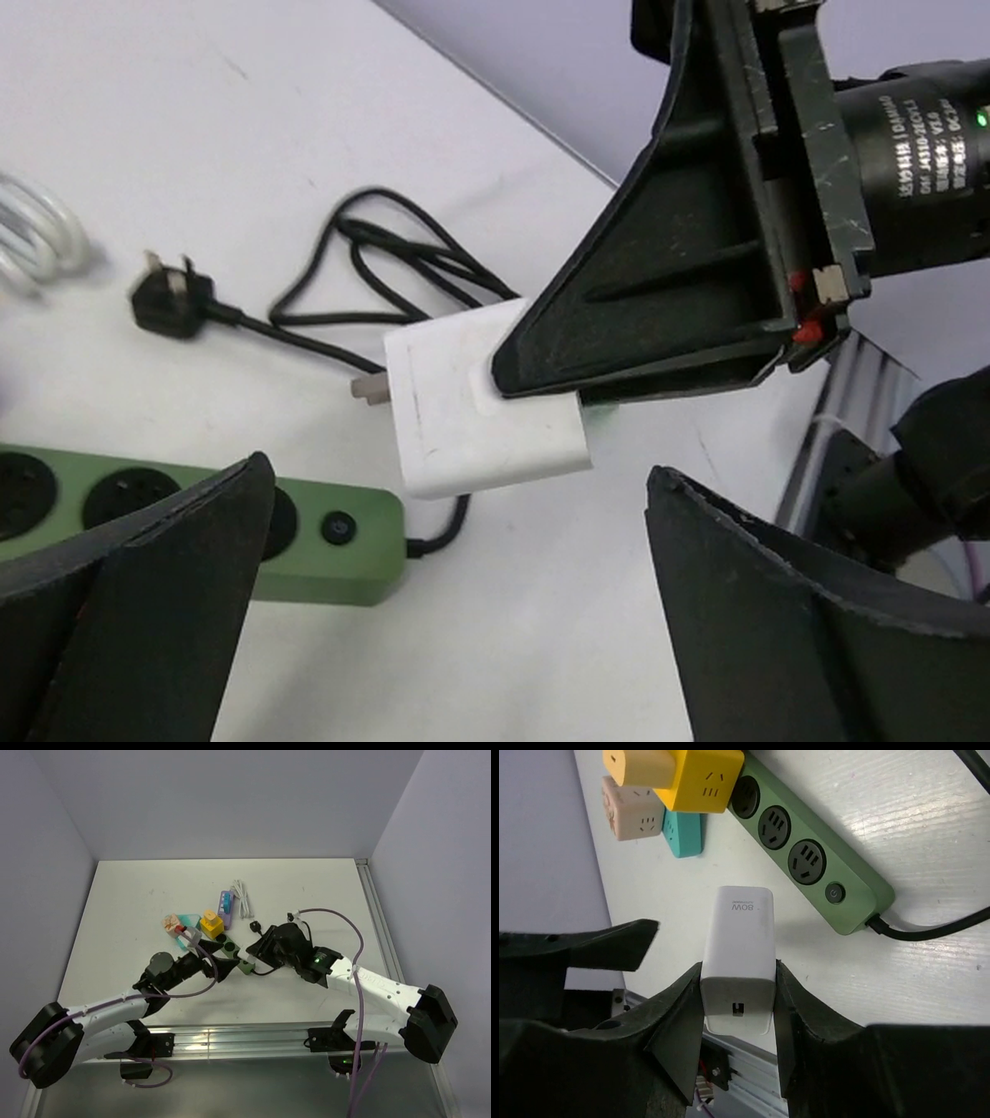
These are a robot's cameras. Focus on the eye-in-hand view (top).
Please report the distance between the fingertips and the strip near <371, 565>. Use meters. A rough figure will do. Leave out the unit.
0.14
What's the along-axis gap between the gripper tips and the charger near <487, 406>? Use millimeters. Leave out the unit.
39
